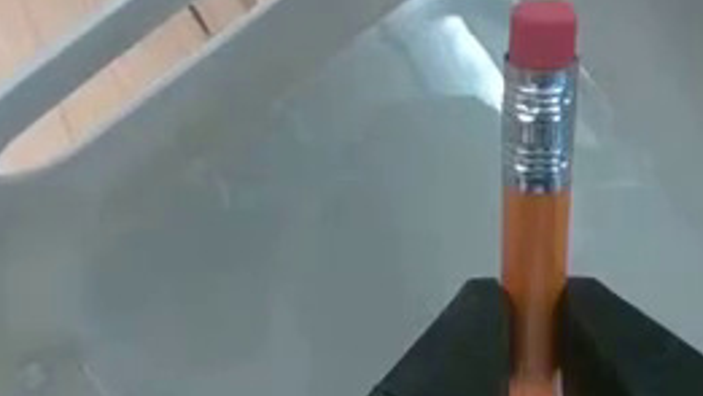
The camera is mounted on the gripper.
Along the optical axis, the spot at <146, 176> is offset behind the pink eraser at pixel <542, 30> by 103 millimeters.
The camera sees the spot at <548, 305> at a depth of 101 millimeters.
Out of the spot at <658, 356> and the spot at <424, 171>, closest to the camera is the spot at <658, 356>.
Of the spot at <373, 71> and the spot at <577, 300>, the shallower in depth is the spot at <577, 300>.
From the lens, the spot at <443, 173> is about 185 millimeters away.
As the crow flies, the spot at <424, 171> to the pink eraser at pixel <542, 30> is 99 millimeters.
